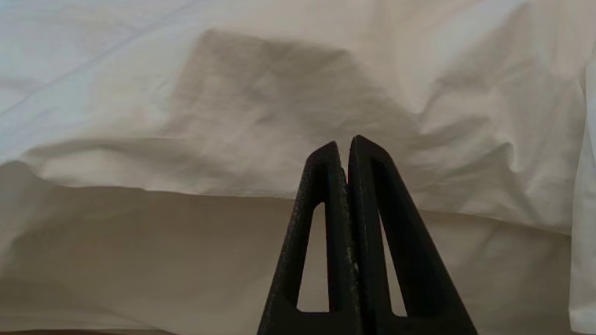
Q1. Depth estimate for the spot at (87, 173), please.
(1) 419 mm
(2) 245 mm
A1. 2

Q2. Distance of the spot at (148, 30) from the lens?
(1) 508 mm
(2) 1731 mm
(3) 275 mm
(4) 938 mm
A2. 3

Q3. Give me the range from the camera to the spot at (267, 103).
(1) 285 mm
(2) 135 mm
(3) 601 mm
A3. 1

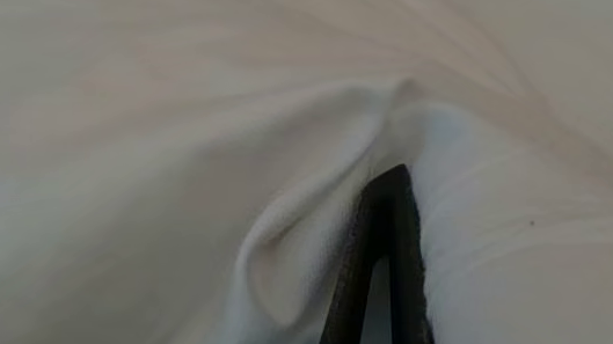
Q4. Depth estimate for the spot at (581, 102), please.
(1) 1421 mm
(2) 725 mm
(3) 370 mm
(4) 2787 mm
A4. 3

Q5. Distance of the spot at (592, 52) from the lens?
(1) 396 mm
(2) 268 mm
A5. 1

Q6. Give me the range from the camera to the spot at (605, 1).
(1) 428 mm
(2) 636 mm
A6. 1

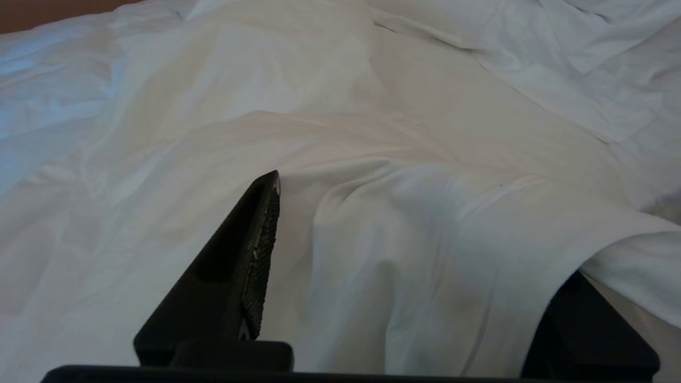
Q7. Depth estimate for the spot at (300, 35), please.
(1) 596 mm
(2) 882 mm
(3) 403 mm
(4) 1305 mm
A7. 3

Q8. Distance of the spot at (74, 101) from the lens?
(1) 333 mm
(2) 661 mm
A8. 2

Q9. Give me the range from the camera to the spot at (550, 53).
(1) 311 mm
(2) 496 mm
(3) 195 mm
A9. 2

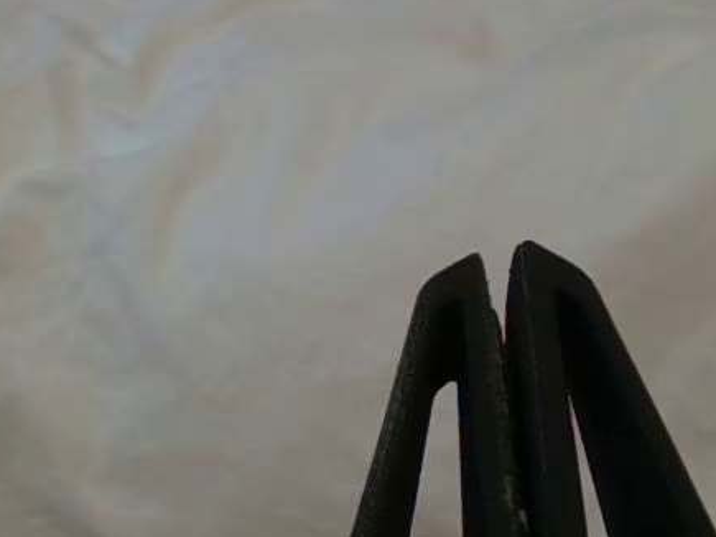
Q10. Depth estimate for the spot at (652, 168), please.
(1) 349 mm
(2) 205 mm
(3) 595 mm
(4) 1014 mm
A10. 1

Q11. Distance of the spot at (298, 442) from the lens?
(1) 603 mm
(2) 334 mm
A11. 2

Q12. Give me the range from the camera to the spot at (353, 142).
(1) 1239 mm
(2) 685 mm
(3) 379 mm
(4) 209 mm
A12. 3

